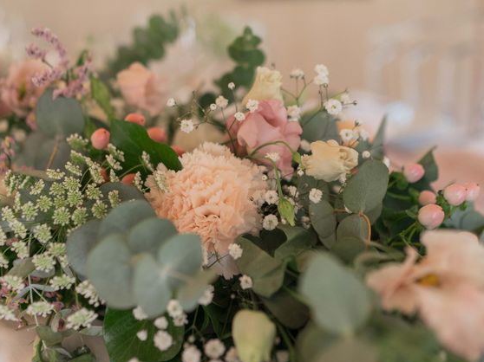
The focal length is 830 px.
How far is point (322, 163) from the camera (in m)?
0.478
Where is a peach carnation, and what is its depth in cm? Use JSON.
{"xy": [210, 196], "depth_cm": 47.7}
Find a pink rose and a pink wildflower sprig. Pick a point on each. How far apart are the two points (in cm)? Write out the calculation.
Pink rose: pixel (269, 132), depth ≈ 51.2 cm
Pink wildflower sprig: pixel (59, 68), depth ≈ 59.0 cm
Offset in the image plane ≈ 15.2 cm
Depth offset = 59.0 - 51.2 = 7.8 cm
Straight-line distance = sqrt(offset in the image plane^2 + depth offset^2) = sqrt(15.2^2 + 7.8^2) = 17.1 cm
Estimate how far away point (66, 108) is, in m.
0.601
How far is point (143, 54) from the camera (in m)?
0.799
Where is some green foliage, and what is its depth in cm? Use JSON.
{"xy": [140, 259], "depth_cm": 40.4}
